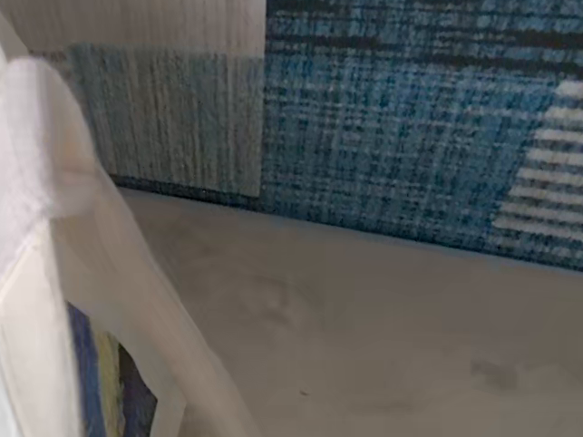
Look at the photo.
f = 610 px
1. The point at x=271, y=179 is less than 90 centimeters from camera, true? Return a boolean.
true
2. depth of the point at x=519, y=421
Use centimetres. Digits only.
38.3
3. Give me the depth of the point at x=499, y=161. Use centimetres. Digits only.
42.0
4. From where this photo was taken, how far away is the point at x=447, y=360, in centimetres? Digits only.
40.1
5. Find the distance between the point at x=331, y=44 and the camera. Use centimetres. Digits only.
38.0
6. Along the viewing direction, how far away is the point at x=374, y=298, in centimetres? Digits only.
42.2
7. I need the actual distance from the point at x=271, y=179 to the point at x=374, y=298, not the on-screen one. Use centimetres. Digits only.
10.4
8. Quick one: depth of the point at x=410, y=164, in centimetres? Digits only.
43.2
